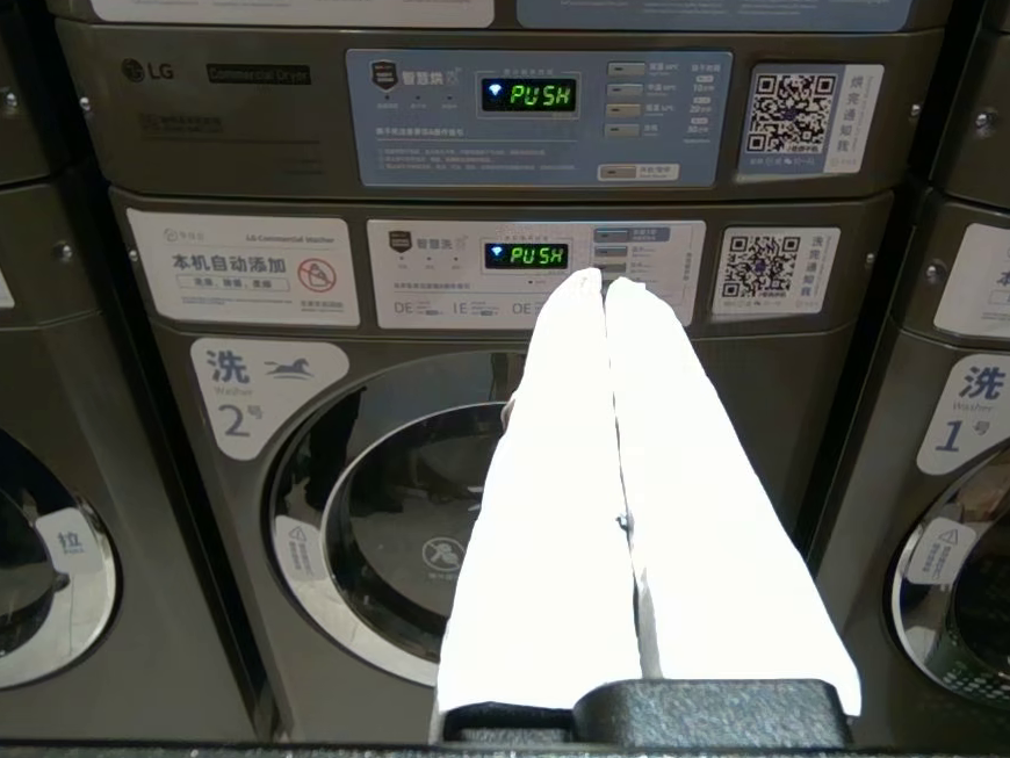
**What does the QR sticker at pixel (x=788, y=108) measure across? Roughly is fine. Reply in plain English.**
A grasp on the QR sticker at pixel (x=788, y=108) requires a jaw opening of about 0.06 m.

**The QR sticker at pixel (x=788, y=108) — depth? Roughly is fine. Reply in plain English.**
From the lens, the QR sticker at pixel (x=788, y=108) is about 0.59 m away.

